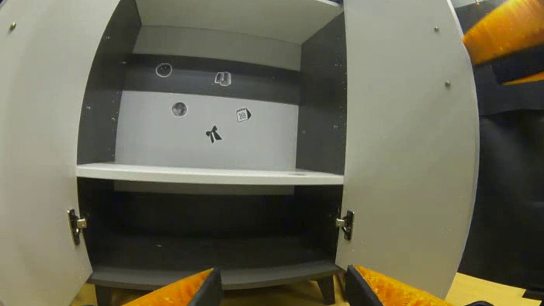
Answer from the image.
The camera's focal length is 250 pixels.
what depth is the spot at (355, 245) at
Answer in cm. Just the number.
37.8

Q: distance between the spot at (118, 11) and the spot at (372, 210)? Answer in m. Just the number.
0.611

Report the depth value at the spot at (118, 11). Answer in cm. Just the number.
32.9

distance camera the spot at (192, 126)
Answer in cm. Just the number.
58.7

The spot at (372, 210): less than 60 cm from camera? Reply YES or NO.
YES

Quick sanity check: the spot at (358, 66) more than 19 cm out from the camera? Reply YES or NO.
YES

